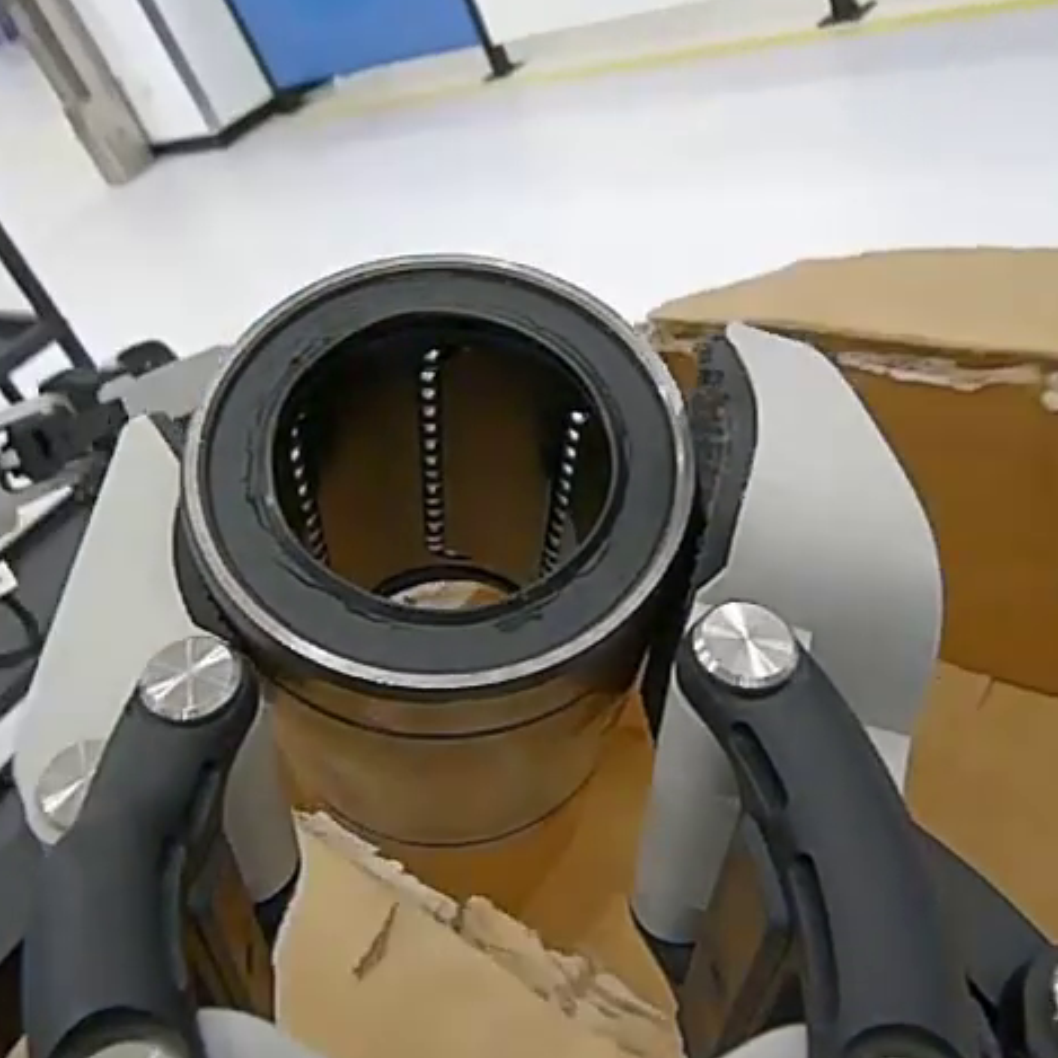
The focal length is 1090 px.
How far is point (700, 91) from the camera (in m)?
3.13
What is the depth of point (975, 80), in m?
2.45
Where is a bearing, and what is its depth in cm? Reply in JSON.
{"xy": [431, 632], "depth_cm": 9.4}
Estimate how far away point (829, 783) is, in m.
0.08
